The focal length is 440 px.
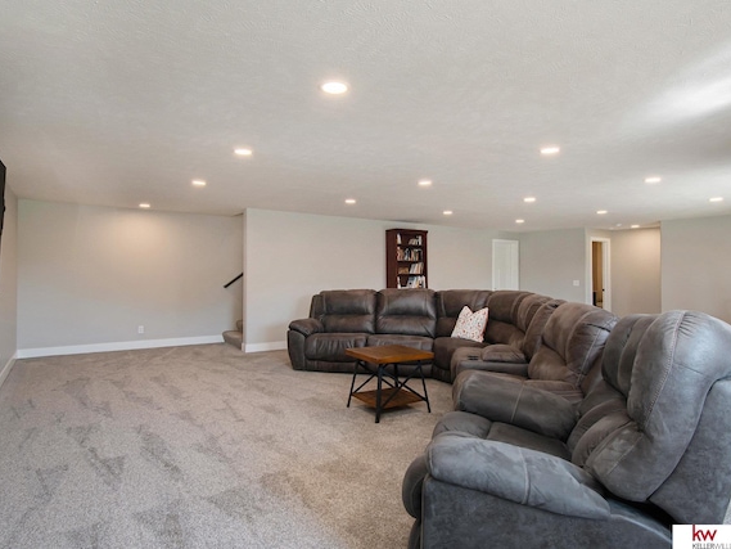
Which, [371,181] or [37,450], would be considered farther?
[371,181]

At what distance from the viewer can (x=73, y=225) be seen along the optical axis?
20.5ft

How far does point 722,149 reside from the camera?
3.64m

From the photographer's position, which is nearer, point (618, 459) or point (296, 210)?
point (618, 459)

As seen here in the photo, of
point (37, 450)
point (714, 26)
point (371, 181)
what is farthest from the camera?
point (371, 181)

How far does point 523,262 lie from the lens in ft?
34.7

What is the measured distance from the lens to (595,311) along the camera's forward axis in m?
2.61

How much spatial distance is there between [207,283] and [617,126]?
20.6 feet

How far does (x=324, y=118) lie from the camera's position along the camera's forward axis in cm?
288

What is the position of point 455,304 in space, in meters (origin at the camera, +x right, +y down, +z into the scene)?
(1.15, 0.38, 5.65)

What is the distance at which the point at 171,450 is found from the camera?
2.91 m

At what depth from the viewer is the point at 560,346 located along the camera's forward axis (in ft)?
9.50

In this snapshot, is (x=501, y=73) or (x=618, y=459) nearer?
(x=618, y=459)

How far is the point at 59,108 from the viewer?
8.67 feet

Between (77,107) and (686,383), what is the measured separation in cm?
327

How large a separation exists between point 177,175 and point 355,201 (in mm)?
2379

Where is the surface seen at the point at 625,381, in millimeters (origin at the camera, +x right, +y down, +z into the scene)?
(1041, 428, 1788)

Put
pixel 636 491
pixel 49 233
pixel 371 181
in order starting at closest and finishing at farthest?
pixel 636 491 → pixel 371 181 → pixel 49 233

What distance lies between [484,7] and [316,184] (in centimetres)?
338

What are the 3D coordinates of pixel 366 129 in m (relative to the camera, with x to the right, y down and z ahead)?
(0.01, -1.02, 3.09)

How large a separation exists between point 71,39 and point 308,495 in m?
2.45

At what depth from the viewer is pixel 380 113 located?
2.80 metres

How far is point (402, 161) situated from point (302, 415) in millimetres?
2388
